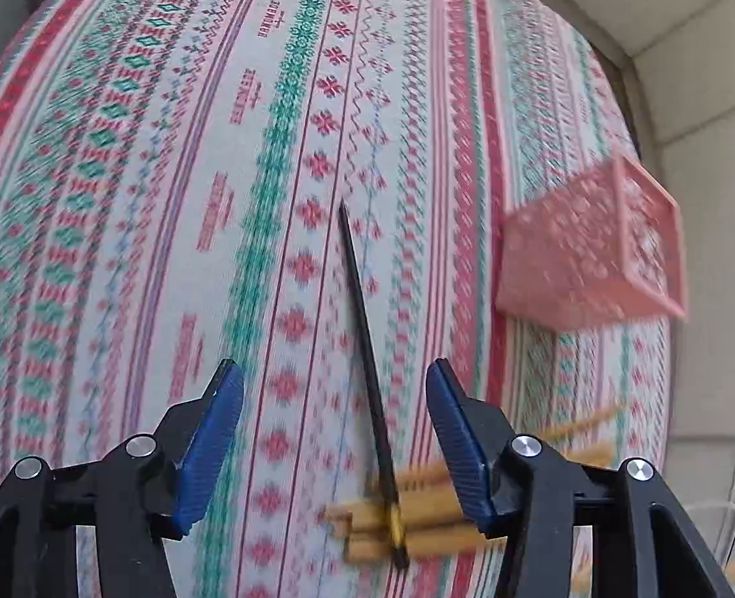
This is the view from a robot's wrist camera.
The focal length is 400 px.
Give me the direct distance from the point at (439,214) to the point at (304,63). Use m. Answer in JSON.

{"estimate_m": 0.125}

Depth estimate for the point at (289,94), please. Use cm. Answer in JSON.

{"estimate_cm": 20.9}

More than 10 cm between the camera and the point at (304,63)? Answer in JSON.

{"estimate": true}

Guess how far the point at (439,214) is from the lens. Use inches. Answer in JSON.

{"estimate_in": 9.3}

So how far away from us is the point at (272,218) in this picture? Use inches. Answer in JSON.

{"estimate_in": 7.6}

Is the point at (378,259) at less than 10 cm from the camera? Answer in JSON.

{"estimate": false}

